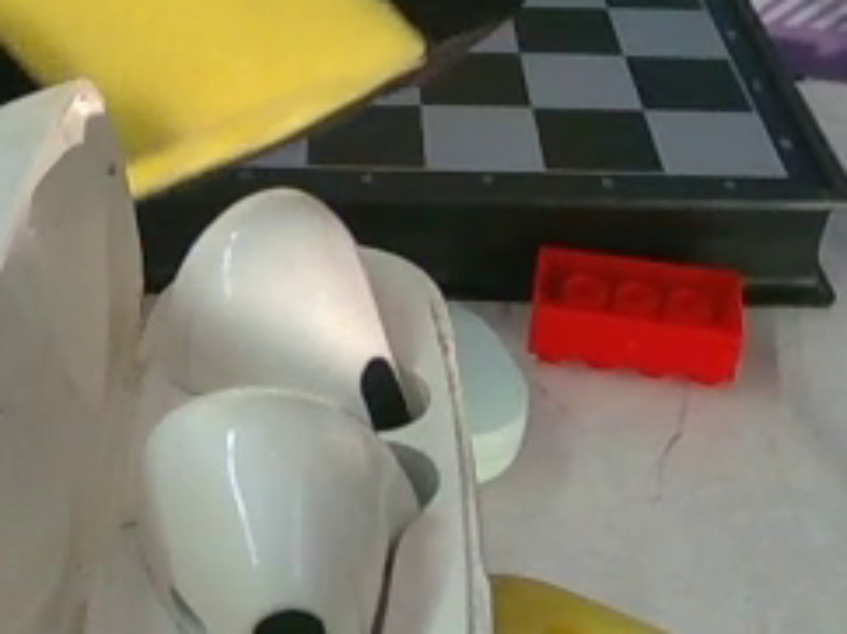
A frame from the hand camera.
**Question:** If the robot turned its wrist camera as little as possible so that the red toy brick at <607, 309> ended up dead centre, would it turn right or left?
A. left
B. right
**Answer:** B

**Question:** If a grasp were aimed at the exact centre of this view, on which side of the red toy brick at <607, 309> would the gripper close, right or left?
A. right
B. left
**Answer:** B

